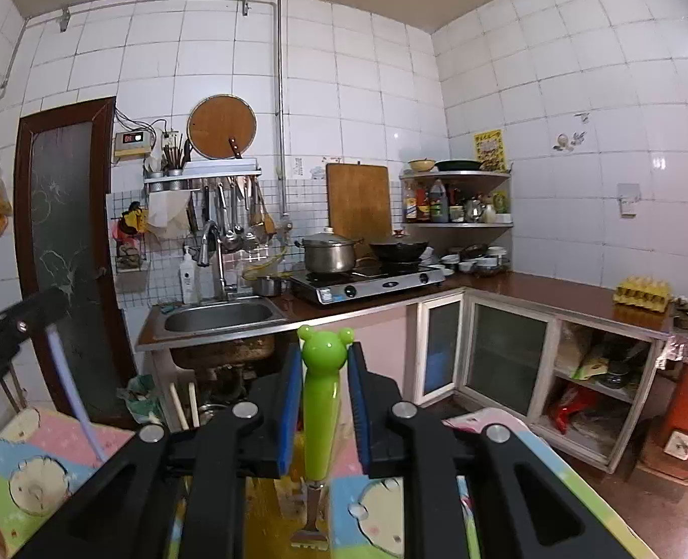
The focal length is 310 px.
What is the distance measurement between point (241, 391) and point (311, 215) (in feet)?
3.33

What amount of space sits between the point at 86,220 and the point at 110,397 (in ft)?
3.31

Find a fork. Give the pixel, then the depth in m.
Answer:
(319, 418), 0.125 m

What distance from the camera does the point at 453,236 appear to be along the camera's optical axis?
216.5 cm

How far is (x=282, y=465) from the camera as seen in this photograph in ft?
0.22

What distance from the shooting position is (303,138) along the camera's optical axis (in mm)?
1622

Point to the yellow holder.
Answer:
(272, 499)

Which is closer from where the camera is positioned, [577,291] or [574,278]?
[577,291]

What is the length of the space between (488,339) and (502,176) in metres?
1.06

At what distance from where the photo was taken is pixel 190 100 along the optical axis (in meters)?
1.29

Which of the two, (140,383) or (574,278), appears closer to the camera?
(140,383)

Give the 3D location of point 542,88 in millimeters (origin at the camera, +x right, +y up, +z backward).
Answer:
(1252, 1149, -1348)

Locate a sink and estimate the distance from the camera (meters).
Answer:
(221, 318), 1.201 meters

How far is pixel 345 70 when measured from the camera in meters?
1.68

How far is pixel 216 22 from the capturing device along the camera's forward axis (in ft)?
4.06

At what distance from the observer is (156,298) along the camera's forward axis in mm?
1381

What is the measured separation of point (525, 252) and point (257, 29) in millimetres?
2176

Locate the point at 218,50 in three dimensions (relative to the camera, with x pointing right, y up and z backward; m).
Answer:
(-0.685, 1.294, -1.291)

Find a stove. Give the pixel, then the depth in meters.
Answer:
[367, 283], 1.362 meters

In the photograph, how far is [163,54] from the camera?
1.15 meters

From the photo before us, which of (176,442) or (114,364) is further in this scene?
(114,364)
